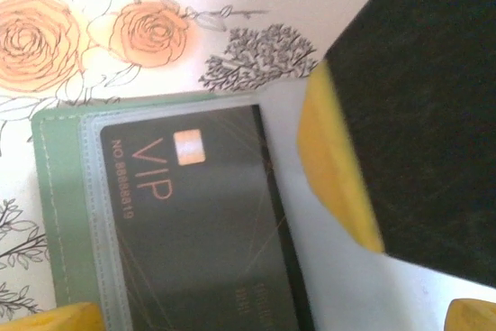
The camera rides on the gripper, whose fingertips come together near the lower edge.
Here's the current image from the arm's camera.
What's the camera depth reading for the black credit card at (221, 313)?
about 10.7 cm
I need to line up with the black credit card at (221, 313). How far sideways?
left 1.6 cm
